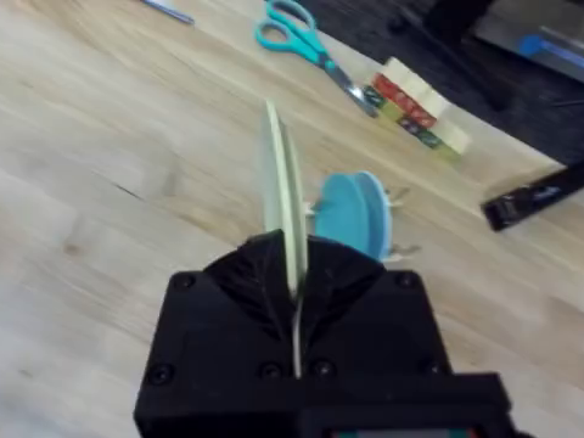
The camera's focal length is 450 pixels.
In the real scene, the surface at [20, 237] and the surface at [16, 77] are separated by 0.192 m, point to point.
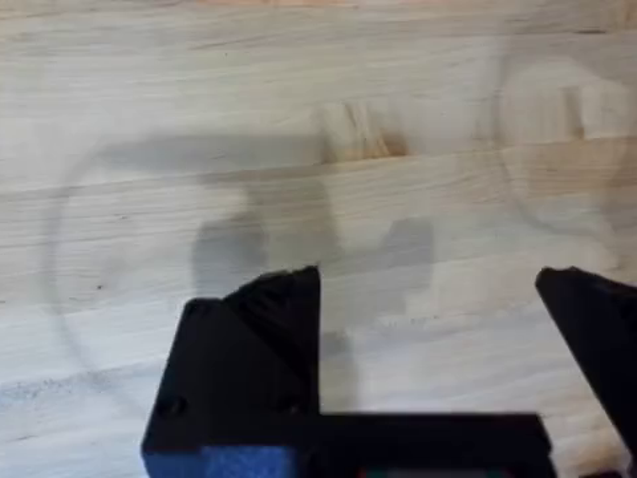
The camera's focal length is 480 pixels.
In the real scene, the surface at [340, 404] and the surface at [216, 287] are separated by 0.144 m, point to point.
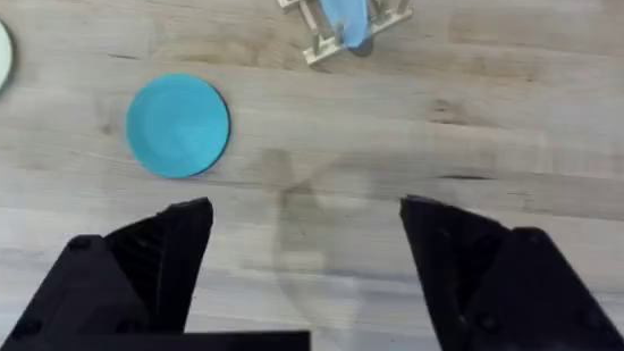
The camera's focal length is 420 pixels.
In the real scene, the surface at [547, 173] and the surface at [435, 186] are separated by 0.125 m, point to point.
